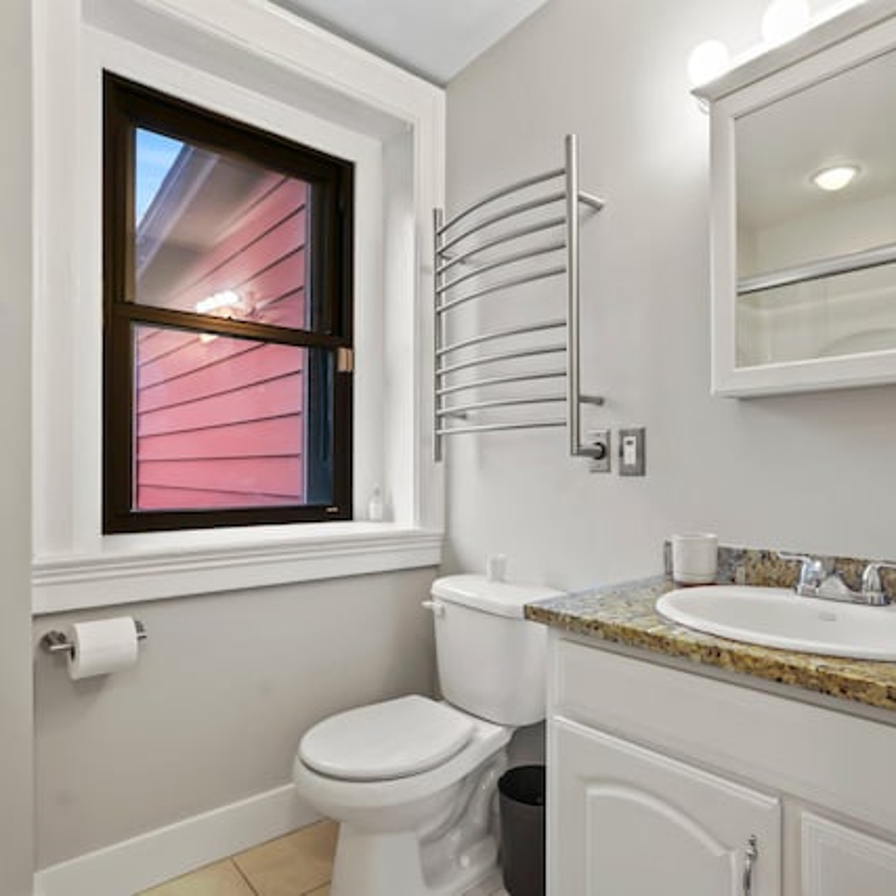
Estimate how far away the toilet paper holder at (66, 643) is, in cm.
145.2
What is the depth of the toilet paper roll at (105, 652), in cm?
144.7
